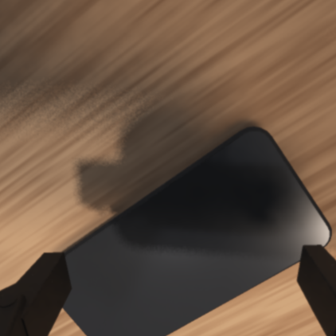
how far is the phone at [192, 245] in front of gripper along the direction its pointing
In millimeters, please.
33 millimeters or so.
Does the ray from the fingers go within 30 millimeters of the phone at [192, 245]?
yes
